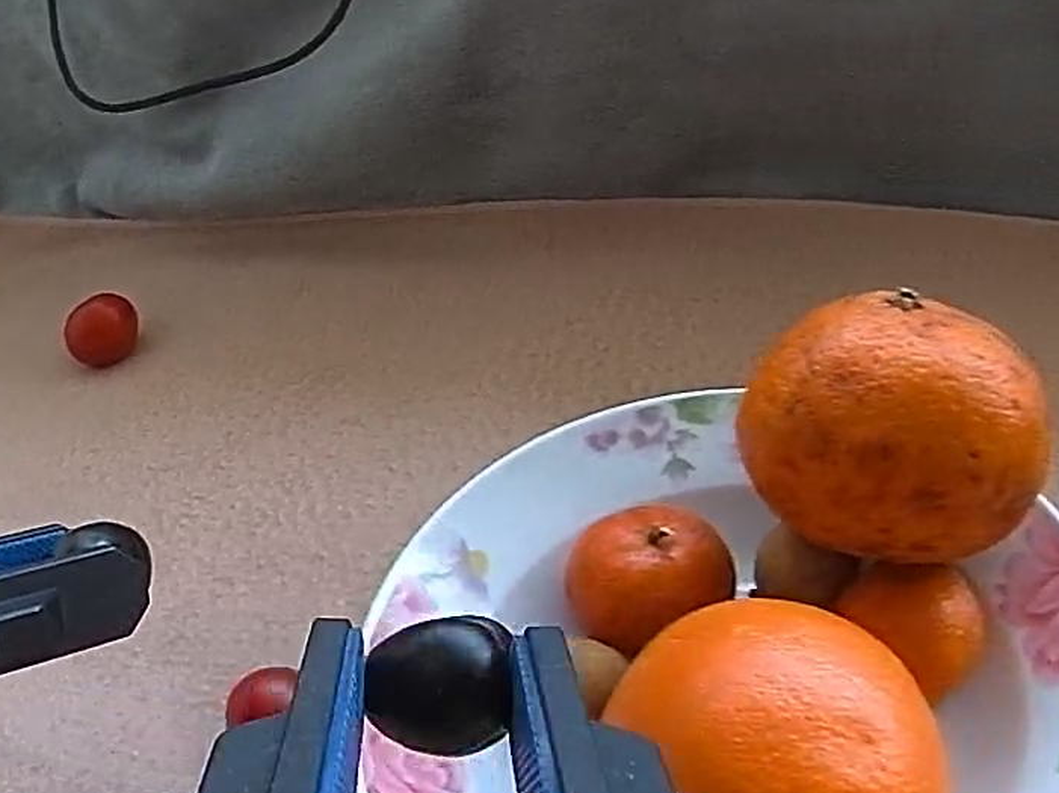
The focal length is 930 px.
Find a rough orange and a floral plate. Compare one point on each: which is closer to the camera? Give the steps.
Rough orange: pixel (641, 570), depth ≈ 20.6 cm
Floral plate: pixel (1043, 727), depth ≈ 16.4 cm
Depths: 16.4 < 20.6
Closer to the camera: floral plate
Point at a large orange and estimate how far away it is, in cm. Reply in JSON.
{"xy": [892, 426], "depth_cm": 16.4}
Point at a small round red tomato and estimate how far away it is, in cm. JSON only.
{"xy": [103, 325], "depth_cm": 37.8}
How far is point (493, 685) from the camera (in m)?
0.119
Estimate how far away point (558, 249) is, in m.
0.368
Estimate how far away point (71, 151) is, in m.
0.468
